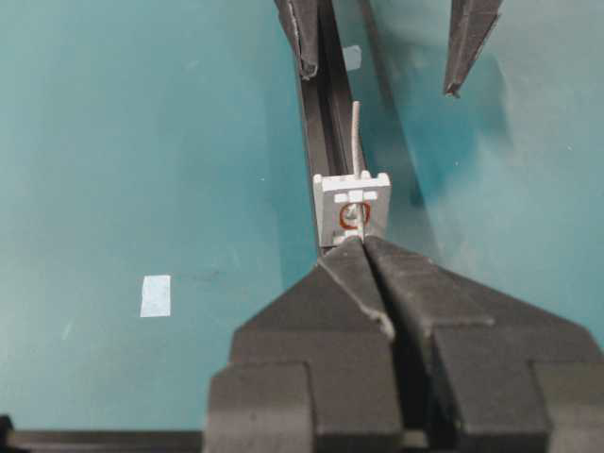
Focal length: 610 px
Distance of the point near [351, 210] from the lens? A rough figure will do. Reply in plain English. Somewhere near 178 mm.
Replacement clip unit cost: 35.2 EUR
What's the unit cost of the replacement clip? The replacement clip costs 35.2 EUR per unit.
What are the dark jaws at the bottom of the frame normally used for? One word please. Gripping
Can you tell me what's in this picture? Dark gripper jaws reach toward a small light-coloured clip with a reddish ring, set on a dark rail over a teal surface.
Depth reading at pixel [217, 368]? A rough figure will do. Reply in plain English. I'd say 208 mm.
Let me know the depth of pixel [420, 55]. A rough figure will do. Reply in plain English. Maybe 312 mm.
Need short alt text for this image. Gripper over clip on teal surface
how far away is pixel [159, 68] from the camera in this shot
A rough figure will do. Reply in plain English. It's about 310 mm away.
